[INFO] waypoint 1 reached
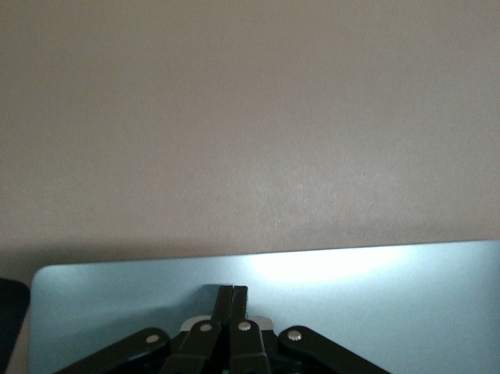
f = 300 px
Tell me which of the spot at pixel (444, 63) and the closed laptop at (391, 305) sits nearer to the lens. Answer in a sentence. The closed laptop at (391, 305) sits closer.
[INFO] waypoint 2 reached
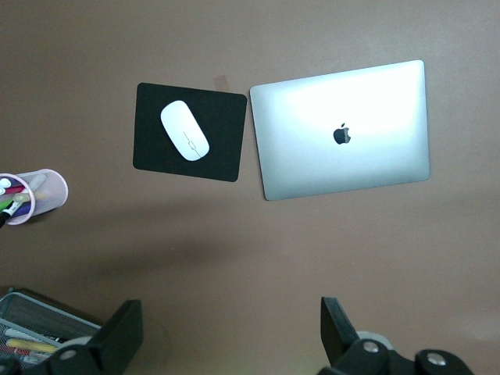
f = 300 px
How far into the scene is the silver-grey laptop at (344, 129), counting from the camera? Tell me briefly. 21.3 inches or so.
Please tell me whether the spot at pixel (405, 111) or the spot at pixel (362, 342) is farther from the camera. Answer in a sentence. The more distant is the spot at pixel (405, 111).
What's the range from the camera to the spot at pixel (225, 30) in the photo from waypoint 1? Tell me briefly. 8.3 inches from the camera.
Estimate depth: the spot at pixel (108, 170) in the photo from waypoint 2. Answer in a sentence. That's 23.3 inches.
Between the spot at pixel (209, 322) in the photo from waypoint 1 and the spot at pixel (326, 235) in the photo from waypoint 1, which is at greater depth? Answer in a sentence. The spot at pixel (326, 235) in the photo from waypoint 1, it's more distant.
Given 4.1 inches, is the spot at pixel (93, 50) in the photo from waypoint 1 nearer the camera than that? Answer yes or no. no
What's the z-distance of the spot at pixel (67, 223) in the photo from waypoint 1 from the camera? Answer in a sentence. The spot at pixel (67, 223) in the photo from waypoint 1 sits about 7.0 inches away.
